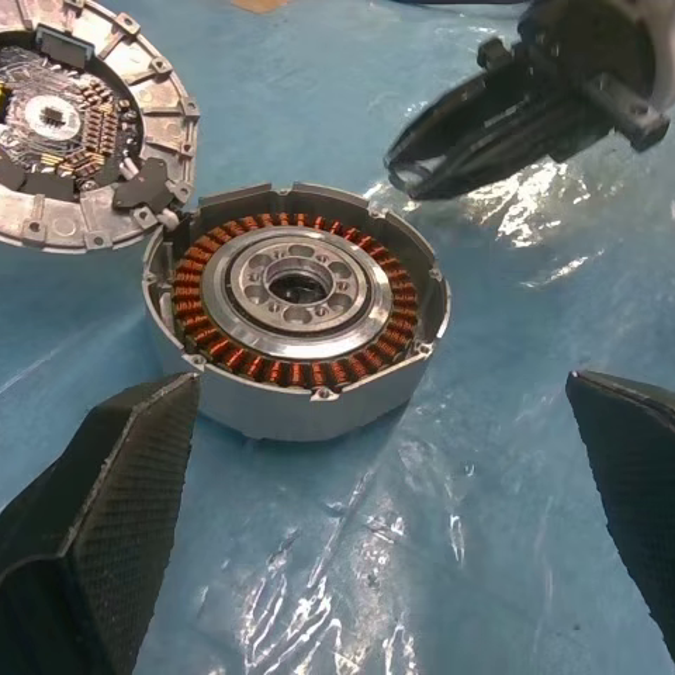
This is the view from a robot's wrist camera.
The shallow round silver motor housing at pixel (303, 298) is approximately 0.09 m in width.
